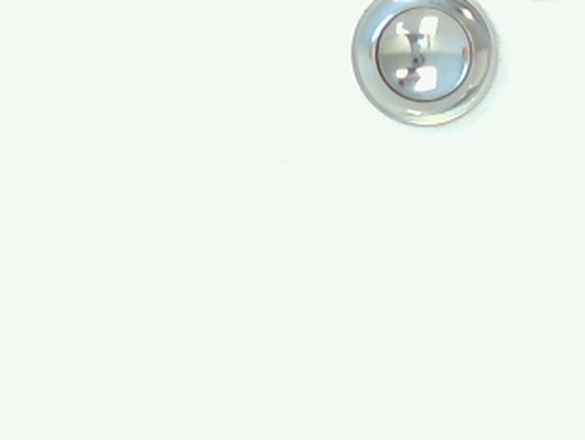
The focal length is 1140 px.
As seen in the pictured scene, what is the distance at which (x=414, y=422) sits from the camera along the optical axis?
44.9 cm

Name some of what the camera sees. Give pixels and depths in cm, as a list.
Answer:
- round metal drain (425,55): 44.0 cm

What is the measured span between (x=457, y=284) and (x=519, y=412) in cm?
5.3

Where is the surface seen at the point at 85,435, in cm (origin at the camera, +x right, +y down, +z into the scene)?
(-8.0, 8.3, 45.0)

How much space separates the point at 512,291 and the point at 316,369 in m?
0.08

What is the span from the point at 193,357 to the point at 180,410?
21 millimetres

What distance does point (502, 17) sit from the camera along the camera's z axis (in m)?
0.45

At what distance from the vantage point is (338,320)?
44.9cm

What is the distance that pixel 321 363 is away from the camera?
0.45m

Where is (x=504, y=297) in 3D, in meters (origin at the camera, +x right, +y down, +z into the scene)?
(0.081, 0.029, 0.448)

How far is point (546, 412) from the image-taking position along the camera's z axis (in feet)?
1.47

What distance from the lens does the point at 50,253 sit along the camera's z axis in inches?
17.71

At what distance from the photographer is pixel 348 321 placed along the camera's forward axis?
449mm

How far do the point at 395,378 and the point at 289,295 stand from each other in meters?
0.05

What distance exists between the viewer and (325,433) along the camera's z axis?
1.474 feet
